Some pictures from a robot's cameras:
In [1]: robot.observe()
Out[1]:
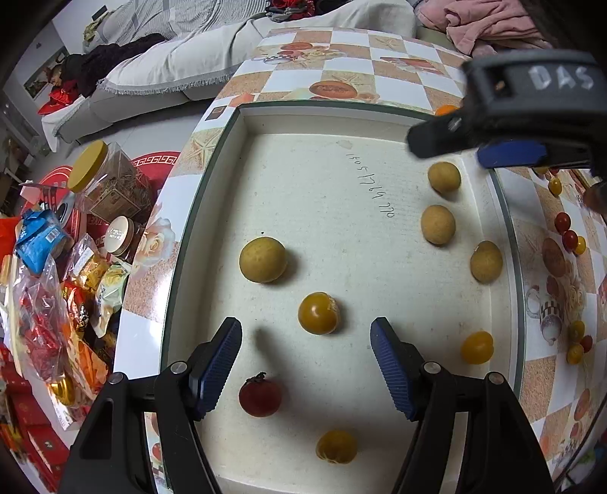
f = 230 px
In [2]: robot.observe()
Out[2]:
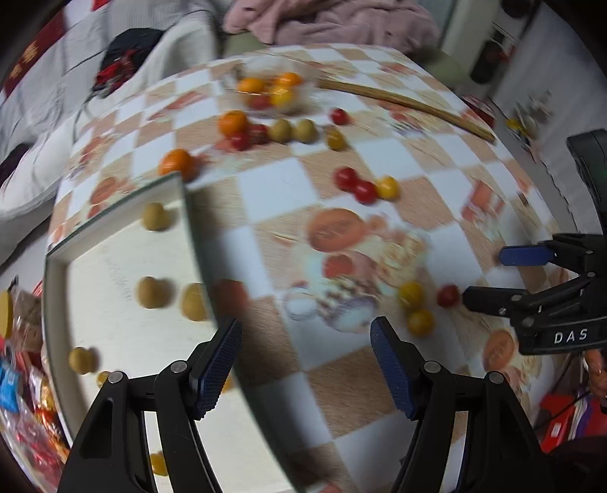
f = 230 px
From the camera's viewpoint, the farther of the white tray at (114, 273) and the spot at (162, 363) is the white tray at (114, 273).
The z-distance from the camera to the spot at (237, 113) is 22 cm.
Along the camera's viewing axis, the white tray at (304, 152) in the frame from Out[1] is 18 cm out.
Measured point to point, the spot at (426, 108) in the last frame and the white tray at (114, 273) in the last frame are 46 cm apart.
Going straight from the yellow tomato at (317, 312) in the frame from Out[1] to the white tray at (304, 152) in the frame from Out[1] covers 13 cm.
